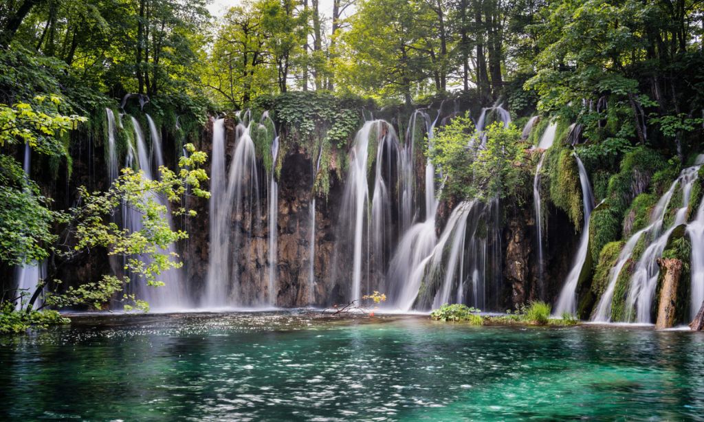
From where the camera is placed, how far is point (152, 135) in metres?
22.3

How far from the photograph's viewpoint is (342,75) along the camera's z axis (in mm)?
26969

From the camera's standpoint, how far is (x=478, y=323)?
14.1m

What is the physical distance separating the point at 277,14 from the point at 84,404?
79.9 ft

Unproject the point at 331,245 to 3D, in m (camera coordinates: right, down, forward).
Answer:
(-1.03, 1.70, 24.81)

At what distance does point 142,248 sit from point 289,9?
2234cm

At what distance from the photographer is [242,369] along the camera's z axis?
7664 mm

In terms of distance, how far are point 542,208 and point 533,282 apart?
2.58 m

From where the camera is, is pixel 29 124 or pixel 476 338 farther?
pixel 476 338

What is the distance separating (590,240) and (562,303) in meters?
2.12

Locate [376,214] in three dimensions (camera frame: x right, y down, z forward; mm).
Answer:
(1140, 144, 23625)

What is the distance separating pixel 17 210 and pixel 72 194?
42.4 feet

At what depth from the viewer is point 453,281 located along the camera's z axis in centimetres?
1820

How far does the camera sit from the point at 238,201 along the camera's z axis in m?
24.1

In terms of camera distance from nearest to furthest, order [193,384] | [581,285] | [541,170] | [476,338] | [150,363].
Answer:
[193,384] < [150,363] < [476,338] < [581,285] < [541,170]

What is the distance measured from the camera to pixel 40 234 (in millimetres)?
9406

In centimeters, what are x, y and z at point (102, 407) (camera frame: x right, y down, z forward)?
(-269, 212, 546)

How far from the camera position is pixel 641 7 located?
51.9ft

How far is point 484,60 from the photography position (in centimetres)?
2598

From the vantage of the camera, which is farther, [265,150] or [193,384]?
[265,150]

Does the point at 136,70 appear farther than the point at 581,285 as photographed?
Yes

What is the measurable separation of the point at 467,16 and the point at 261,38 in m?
11.2

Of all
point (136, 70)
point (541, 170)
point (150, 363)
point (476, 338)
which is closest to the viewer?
point (150, 363)
